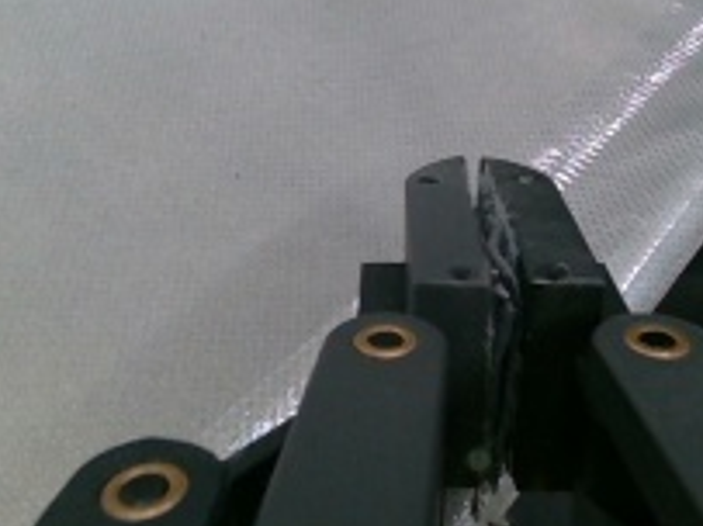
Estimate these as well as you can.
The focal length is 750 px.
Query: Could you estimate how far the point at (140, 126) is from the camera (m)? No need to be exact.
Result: Estimated at 0.15 metres.
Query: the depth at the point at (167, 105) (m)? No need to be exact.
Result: Maybe 0.16 metres.
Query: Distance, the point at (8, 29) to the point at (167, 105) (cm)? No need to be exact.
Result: 4 centimetres
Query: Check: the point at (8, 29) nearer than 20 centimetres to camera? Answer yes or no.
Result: Yes.
